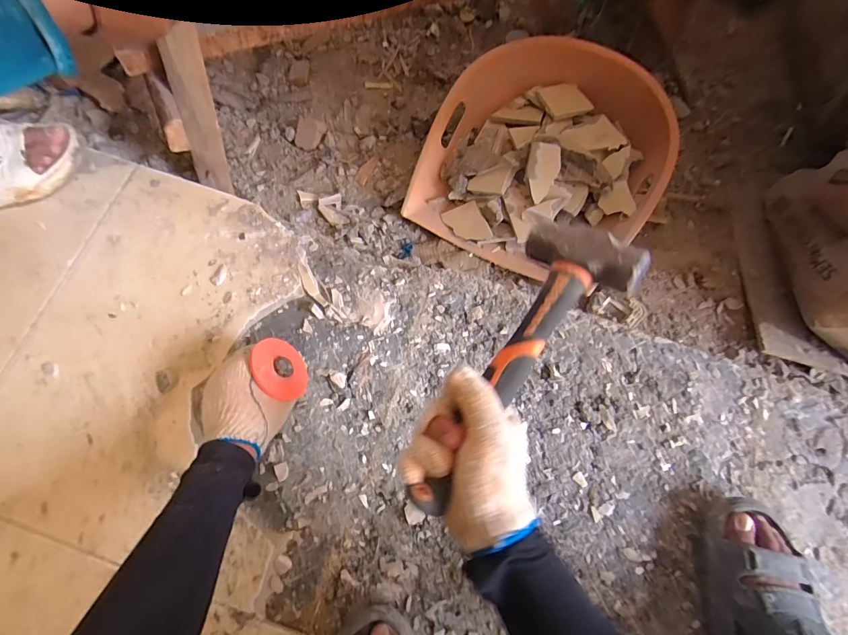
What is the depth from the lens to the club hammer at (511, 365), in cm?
33.1
